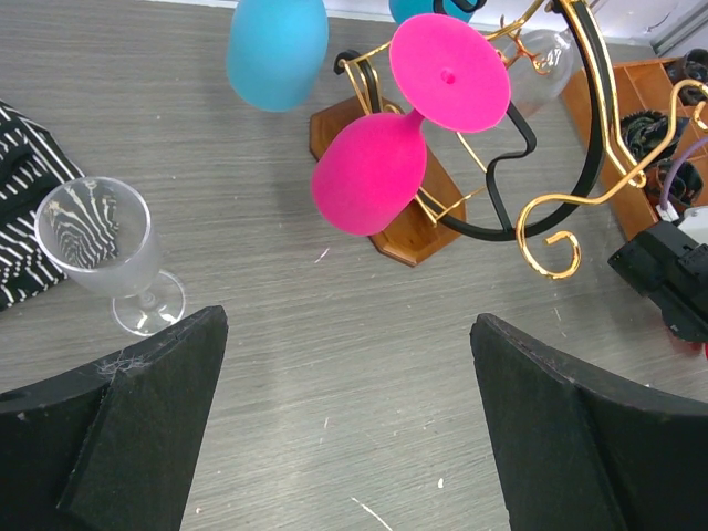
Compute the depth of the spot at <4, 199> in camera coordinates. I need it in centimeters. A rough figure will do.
39

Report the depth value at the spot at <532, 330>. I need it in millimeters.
532

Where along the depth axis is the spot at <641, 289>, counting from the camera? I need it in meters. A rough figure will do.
0.45

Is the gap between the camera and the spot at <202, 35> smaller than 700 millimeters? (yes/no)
Yes.

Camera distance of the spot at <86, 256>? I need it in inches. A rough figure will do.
10

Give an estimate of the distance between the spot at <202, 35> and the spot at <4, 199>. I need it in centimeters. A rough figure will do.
28

